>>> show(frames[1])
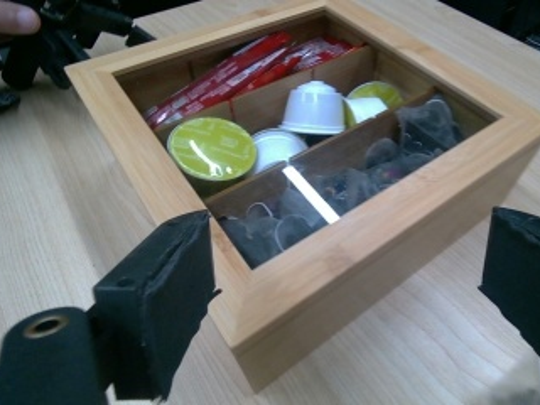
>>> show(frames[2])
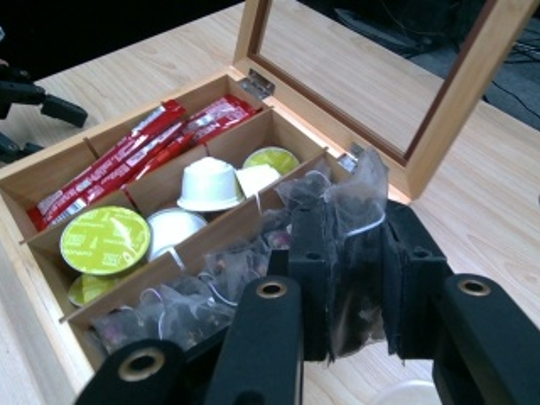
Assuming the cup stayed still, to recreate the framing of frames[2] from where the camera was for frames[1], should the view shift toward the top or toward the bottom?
toward the top
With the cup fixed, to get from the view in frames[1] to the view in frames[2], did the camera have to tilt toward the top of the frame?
yes
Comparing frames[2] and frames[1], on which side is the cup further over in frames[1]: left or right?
right
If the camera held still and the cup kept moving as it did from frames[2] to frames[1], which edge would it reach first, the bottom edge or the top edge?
the top edge
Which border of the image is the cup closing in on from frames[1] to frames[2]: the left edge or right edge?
left edge
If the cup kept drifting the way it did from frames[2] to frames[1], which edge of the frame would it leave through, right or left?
right
